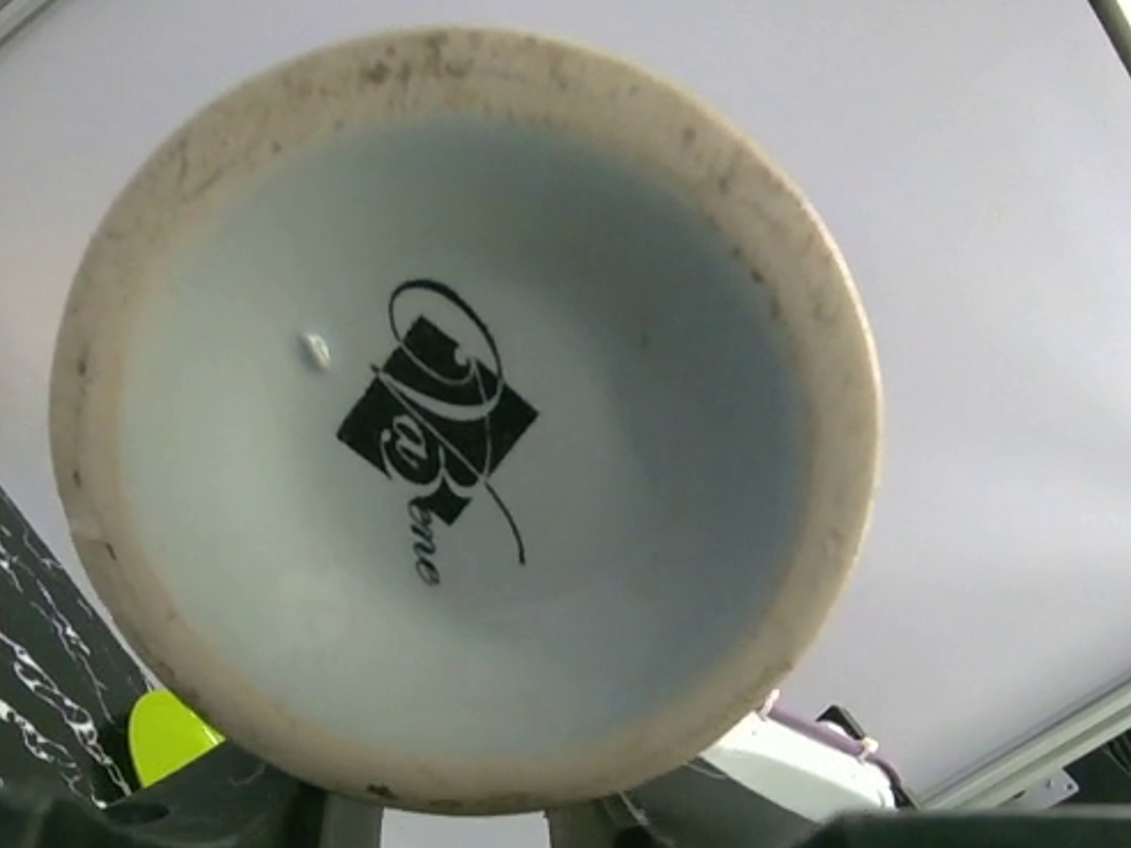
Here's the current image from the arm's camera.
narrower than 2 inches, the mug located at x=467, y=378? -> nope
